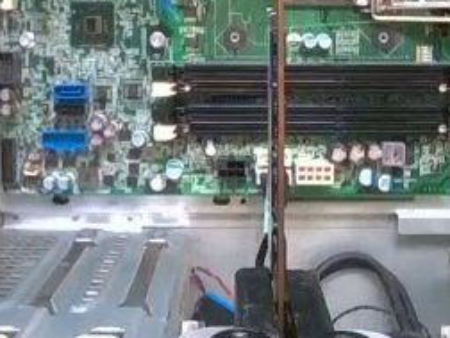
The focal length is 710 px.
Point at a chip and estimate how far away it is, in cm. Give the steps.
Pixel: (93, 16)
Opposite edges: (92, 2), (92, 47)
Apparent size = 47 - 2 = 45 px
Actual size ≈ 2.2 cm
Depth = focal length · actual size / apparent size = 710 · 2.2 / 45 = 34.7 cm
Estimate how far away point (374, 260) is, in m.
0.37
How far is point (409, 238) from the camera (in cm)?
37.7
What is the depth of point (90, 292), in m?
0.28
